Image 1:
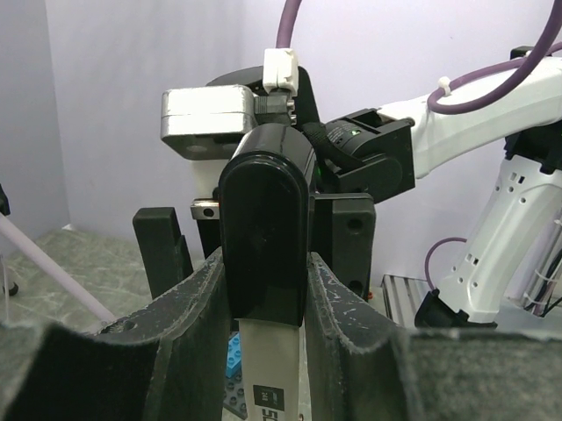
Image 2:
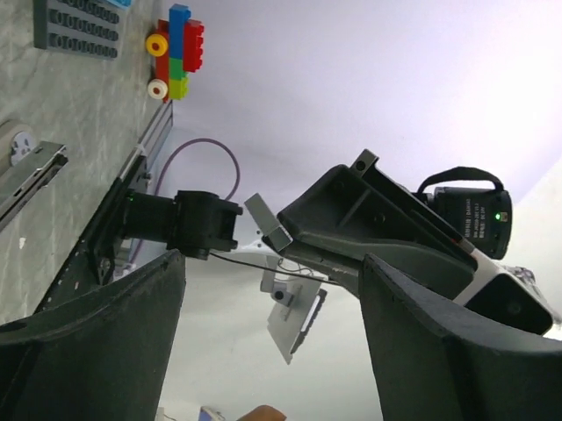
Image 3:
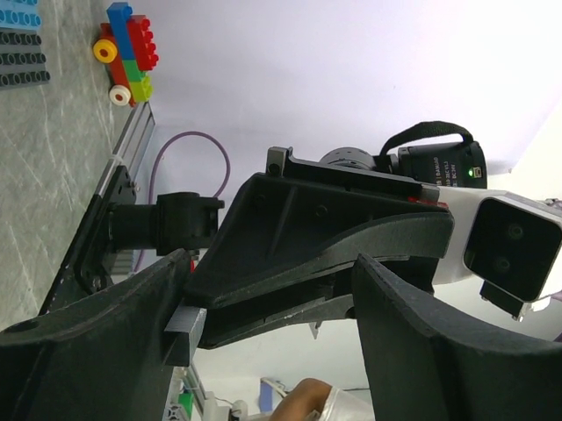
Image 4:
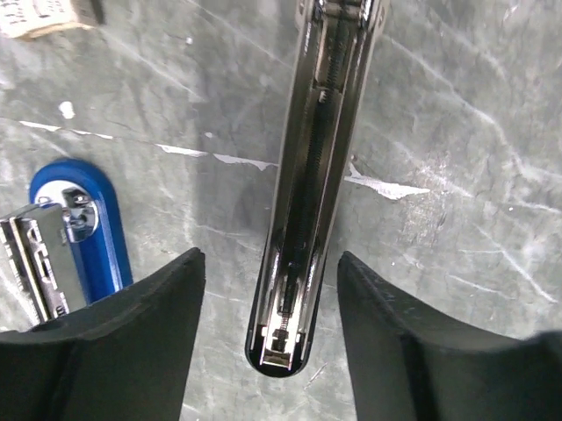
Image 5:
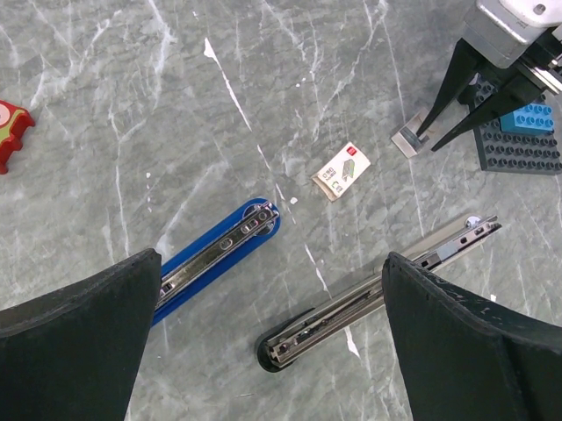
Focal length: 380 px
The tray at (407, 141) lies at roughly 0.400 m from the camera.
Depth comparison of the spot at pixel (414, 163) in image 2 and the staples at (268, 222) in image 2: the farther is the spot at pixel (414, 163) in image 2.
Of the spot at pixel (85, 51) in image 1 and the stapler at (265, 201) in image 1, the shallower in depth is the stapler at (265, 201) in image 1.
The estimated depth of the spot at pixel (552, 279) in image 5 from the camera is 0.437 m.
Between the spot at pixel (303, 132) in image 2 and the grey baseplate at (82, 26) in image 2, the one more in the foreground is the grey baseplate at (82, 26) in image 2.
